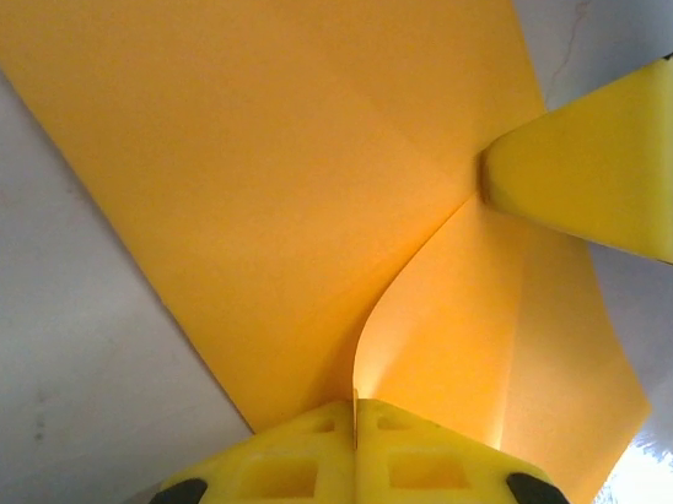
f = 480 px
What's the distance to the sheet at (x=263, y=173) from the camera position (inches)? 3.2 inches.
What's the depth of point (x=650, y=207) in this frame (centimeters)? 8.1 centimeters.
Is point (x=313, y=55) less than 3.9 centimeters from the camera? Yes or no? No.
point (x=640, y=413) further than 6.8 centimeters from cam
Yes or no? Yes.
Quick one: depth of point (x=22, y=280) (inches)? 2.6 inches.
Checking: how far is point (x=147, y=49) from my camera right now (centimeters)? 7.1 centimeters.
